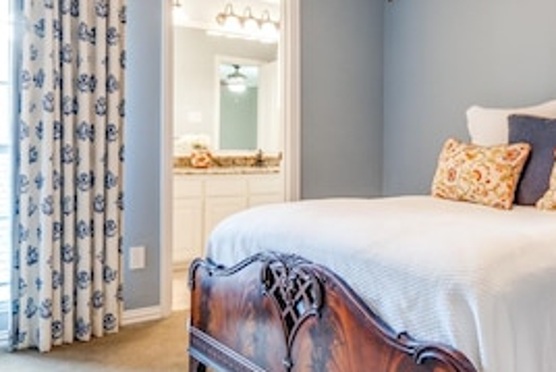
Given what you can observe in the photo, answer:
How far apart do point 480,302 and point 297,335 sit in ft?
2.37

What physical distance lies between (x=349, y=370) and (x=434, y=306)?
385 millimetres

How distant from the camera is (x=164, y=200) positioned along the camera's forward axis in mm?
3389

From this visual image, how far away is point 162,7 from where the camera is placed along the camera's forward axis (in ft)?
10.8

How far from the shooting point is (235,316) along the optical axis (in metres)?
2.19

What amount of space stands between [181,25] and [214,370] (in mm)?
3501

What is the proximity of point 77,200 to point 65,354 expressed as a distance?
2.43 feet

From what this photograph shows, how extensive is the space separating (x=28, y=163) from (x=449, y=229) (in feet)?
6.78

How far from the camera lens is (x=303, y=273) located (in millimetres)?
1792

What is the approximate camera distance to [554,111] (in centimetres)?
294

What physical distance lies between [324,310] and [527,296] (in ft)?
1.98

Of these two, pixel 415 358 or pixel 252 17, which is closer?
pixel 415 358

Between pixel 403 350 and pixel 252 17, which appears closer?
pixel 403 350

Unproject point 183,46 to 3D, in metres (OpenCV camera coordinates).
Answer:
(-0.82, -1.25, 5.15)

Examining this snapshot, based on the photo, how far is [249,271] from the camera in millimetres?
2106

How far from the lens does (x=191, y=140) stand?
5.17 meters

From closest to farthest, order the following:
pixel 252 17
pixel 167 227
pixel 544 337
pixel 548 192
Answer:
pixel 544 337 → pixel 548 192 → pixel 167 227 → pixel 252 17

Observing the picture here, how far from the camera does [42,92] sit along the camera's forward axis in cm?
286

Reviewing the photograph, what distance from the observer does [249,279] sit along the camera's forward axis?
6.89 ft

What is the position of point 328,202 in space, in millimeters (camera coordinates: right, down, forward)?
(227, 67, 2461)

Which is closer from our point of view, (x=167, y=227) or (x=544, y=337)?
(x=544, y=337)

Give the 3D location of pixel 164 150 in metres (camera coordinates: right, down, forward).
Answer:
(-0.63, -0.21, 3.35)

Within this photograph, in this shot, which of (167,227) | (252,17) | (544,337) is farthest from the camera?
(252,17)
